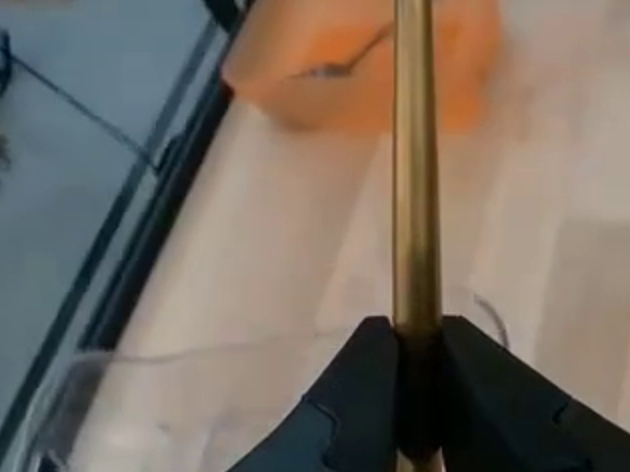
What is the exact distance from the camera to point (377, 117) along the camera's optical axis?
1.517 feet

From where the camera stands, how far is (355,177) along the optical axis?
1.531 feet

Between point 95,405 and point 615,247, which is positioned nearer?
point 615,247

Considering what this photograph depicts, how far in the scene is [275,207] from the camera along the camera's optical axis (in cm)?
48.8

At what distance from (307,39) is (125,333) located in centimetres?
28.4

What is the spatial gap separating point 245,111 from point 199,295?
171 millimetres

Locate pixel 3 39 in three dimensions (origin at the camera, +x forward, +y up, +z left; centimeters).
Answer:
(274.2, 81.4, 128.5)

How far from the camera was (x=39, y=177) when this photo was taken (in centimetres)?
221.2

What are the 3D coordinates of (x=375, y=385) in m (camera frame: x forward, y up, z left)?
(0.077, -0.018, -0.007)

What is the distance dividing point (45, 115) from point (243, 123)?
2.075 meters

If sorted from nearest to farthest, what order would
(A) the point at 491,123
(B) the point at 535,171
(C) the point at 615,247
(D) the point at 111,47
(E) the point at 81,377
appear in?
(C) the point at 615,247 → (B) the point at 535,171 → (A) the point at 491,123 → (E) the point at 81,377 → (D) the point at 111,47

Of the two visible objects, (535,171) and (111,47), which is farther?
(111,47)

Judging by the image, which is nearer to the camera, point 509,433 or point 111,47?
point 509,433

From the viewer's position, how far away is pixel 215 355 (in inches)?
17.55

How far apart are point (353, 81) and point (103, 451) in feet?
0.999

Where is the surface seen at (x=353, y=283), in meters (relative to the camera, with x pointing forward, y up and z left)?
(0.424, -0.031, -0.025)

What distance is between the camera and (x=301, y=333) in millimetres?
422

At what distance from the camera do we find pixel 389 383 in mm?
78

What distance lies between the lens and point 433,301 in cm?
9.8

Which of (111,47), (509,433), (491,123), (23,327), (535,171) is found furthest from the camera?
(111,47)

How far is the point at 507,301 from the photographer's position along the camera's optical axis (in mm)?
368

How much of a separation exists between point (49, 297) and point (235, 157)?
1542mm

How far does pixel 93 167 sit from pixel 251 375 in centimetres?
183.5
